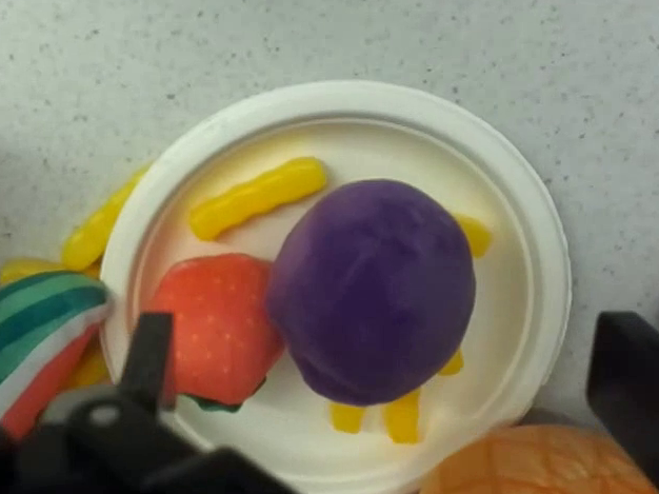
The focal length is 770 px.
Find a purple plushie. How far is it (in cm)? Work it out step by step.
Location: (372, 290)
Edge pixels: (323, 197), (425, 380)
Apparent span = sqrt((425 - 323)^2 + (380 - 197)^2) = 210 px
Actual span: about 6.3 cm
Distance = focal length * actual span / apparent span = 770 * 6.3 / 210 = 23.1 cm
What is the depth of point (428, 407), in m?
0.316
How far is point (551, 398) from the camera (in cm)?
32.1
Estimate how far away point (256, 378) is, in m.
0.271
